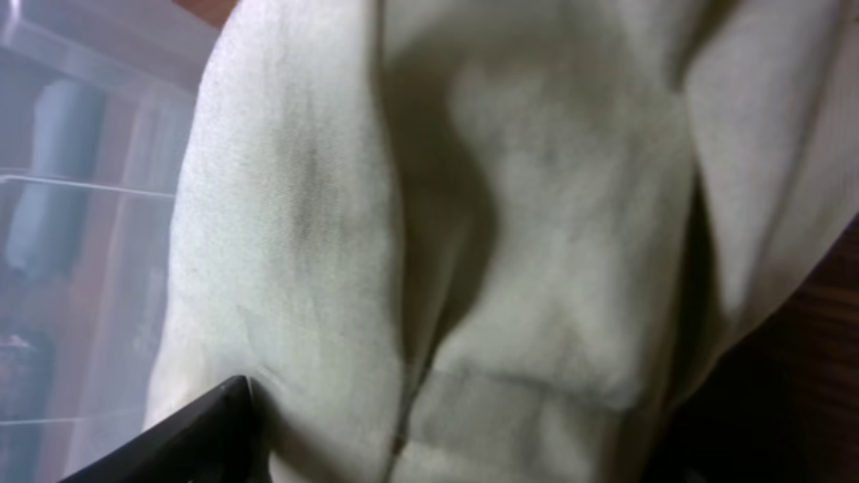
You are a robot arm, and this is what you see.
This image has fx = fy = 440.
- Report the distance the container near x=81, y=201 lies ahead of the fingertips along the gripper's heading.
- About 22.8 cm.
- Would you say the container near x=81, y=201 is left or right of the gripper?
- Left, I think.
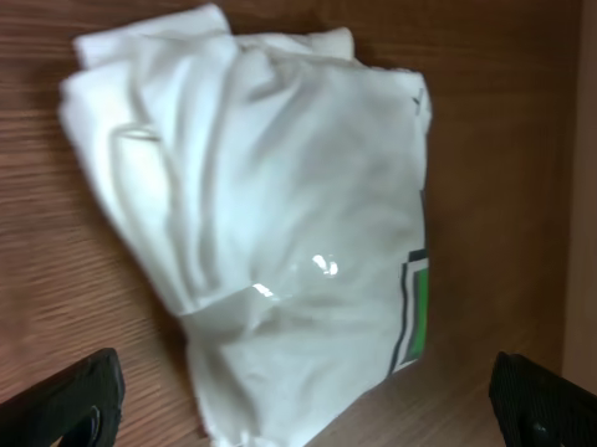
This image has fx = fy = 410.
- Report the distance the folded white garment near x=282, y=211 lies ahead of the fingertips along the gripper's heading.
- About 7.3 cm.
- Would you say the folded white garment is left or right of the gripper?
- Left, I think.
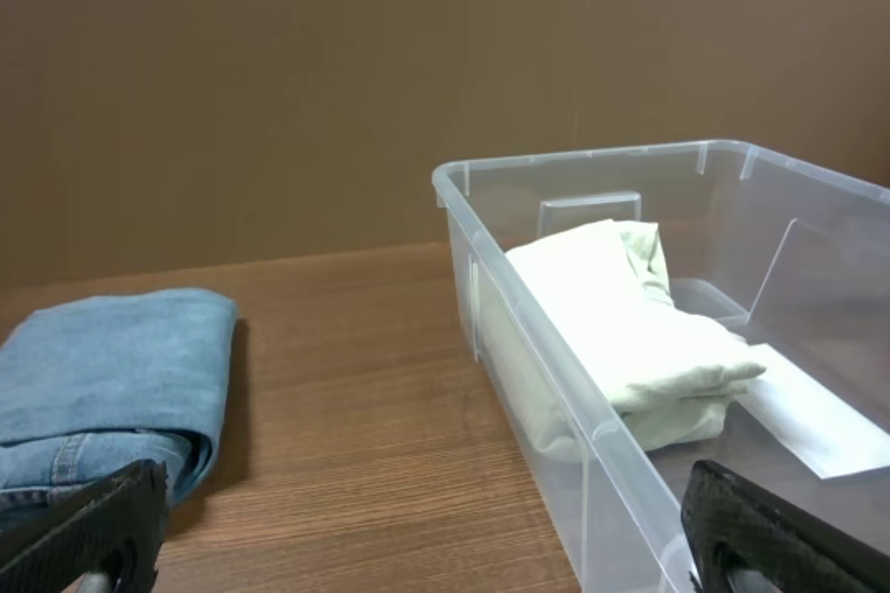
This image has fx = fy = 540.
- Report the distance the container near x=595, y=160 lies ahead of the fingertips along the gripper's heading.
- About 37.7 cm.
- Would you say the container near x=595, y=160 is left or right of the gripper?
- Right, I think.
